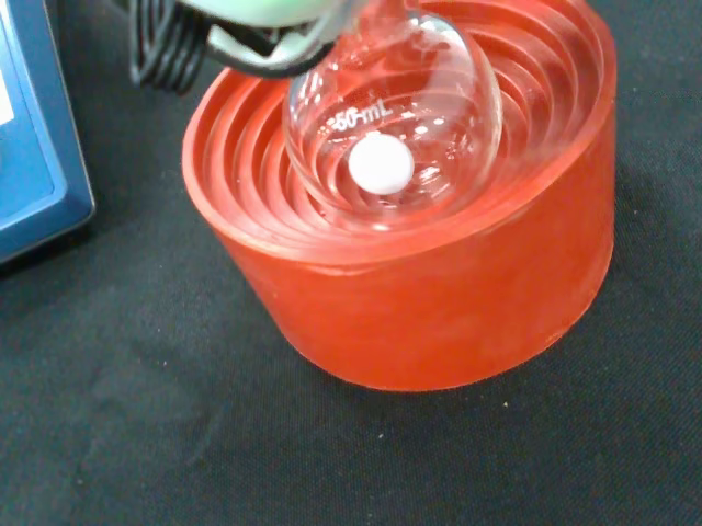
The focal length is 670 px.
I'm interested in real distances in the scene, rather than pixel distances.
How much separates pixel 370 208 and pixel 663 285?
0.069 metres

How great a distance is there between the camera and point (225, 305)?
0.612 ft

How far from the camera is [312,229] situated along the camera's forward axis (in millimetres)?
144

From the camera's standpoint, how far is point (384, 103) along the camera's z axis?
0.141m

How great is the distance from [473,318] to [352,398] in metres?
0.040

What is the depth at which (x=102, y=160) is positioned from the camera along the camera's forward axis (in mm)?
247

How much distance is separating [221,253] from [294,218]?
0.059 meters

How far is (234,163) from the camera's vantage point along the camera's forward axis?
0.510 ft

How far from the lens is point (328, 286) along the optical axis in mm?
125

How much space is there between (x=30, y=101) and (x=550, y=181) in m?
0.171

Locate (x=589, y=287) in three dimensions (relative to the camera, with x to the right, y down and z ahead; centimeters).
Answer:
(5.2, 0.5, 15.0)

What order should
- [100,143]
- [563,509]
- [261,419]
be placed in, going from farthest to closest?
[100,143] → [261,419] → [563,509]

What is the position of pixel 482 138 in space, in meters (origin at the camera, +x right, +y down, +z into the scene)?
(0.027, -0.026, 0.141)

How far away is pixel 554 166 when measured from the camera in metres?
0.118

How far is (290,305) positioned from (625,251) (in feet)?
0.269

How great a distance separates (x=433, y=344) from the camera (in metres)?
0.138

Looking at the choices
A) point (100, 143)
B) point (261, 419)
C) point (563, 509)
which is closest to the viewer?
point (563, 509)

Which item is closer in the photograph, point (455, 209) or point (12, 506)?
point (455, 209)

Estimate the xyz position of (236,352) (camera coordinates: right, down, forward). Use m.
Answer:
(-0.031, 0.023, 0.175)

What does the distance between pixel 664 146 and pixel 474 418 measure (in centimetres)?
9.1

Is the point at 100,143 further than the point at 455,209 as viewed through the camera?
Yes

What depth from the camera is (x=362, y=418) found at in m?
0.154

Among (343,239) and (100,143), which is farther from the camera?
(100,143)
